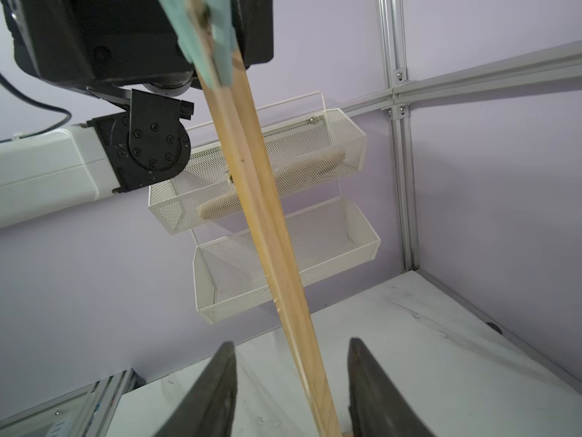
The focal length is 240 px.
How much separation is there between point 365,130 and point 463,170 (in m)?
0.201

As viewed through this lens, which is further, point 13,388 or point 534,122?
point 13,388

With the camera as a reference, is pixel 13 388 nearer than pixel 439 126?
No

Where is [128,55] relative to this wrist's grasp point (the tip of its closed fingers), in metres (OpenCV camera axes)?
(-0.084, -0.127, 0.028)

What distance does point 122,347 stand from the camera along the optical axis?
0.545 metres

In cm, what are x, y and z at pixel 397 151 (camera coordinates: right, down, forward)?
(24.0, -14.1, 55.0)

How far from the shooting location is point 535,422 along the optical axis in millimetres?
317

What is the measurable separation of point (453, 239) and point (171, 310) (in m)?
0.620

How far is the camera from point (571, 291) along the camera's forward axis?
0.332 metres

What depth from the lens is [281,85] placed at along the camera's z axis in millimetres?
464

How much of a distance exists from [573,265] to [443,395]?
0.239 m

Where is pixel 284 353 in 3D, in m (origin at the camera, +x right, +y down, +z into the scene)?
(-0.014, 0.255, 0.501)

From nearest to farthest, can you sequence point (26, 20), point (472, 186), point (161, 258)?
point (26, 20) → point (472, 186) → point (161, 258)

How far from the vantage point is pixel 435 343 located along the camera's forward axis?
0.439 metres

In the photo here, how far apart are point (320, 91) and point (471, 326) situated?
19.48 inches

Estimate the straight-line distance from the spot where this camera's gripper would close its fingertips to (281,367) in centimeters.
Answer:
43.9

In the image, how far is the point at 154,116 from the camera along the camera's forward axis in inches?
7.49

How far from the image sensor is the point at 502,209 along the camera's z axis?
1.279ft

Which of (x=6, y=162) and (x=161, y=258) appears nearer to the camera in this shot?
(x=6, y=162)

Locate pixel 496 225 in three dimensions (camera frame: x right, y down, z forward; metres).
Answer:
(0.341, 0.010, 0.408)

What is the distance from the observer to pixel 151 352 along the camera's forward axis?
0.566m

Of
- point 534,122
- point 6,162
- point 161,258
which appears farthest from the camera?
point 161,258

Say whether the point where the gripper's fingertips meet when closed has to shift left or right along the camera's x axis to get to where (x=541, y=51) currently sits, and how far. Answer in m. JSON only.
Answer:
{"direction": "right", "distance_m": 0.289}

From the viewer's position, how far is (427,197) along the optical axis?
1.789 feet

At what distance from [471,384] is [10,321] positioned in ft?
2.698

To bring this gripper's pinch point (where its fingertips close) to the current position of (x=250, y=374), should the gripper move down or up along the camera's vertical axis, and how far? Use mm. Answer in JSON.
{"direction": "down", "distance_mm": 233}

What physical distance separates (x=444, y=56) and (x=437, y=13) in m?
0.064
